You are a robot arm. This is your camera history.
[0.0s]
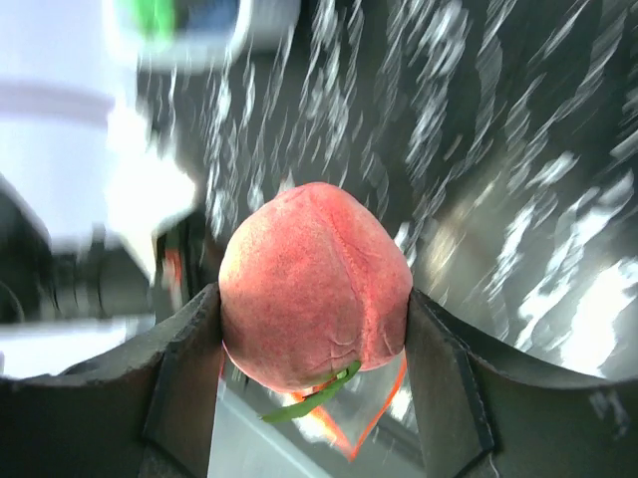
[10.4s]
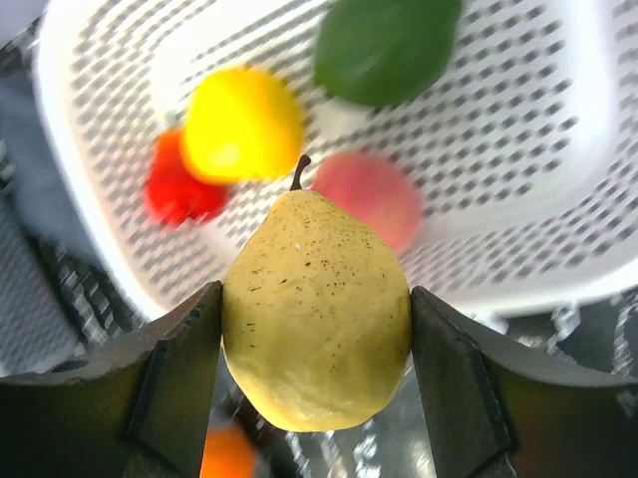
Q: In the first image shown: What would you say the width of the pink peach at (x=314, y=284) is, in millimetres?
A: 63 millimetres
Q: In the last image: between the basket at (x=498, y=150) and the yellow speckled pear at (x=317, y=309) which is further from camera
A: The basket
